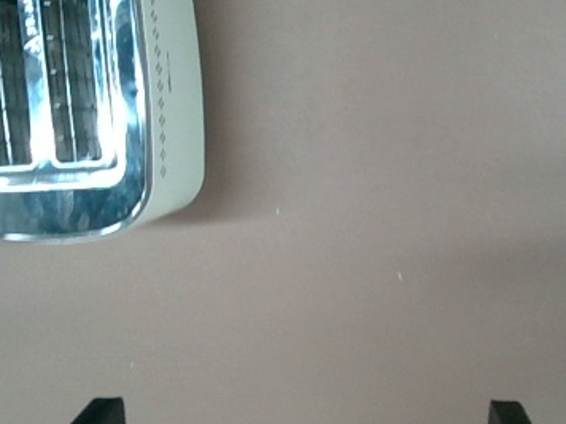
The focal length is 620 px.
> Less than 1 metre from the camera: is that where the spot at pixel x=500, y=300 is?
yes
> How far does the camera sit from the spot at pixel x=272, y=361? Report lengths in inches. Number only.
25.7
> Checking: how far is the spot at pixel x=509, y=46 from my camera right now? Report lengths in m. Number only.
0.581
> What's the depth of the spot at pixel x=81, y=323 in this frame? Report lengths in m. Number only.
0.677
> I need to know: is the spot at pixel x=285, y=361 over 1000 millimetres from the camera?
no
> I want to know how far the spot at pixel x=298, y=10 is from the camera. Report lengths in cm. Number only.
60.6
